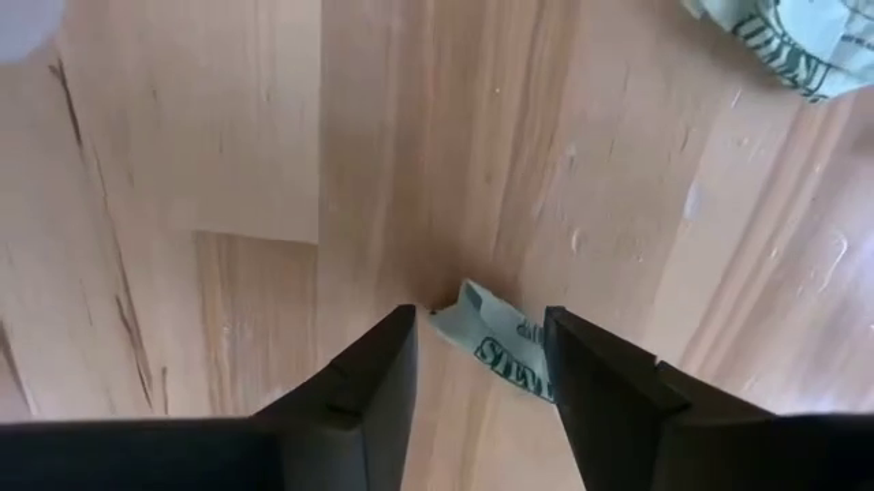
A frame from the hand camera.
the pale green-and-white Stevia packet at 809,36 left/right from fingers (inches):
right by 2.4
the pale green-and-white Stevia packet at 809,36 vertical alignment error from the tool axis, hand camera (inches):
up by 2.5
